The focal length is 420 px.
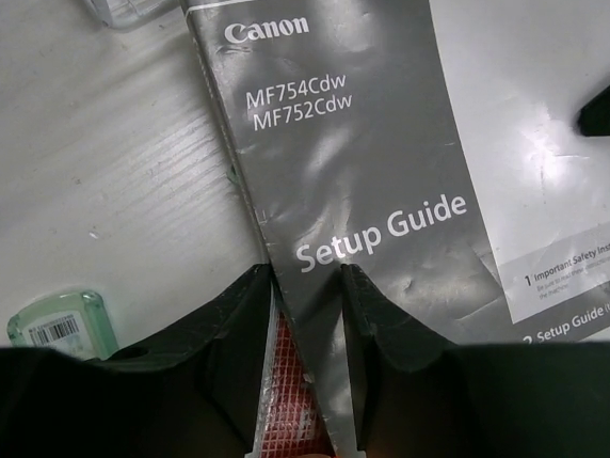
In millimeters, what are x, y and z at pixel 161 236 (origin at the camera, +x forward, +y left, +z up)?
(150, 51, -3)

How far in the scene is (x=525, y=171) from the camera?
0.538 feet

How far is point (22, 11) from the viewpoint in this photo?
0.466ft

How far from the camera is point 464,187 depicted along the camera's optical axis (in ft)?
0.519

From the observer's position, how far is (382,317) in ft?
0.303

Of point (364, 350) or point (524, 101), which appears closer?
point (364, 350)

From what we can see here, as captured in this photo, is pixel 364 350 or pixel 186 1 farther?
pixel 186 1

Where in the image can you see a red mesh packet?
(288, 392)

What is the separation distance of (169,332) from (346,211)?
0.269 feet

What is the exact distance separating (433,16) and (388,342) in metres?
0.131

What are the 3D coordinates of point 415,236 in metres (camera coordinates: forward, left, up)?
(0.155, -0.041, -0.003)

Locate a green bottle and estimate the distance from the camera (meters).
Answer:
[61, 326], 0.131 meters

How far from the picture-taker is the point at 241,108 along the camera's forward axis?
0.479ft

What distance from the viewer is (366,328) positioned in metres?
0.087

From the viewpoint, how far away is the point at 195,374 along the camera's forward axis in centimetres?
6.9

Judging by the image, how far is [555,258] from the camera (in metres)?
0.168

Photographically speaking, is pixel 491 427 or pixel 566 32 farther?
pixel 566 32

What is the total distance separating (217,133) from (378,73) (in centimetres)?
6.4

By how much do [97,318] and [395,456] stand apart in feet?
0.347
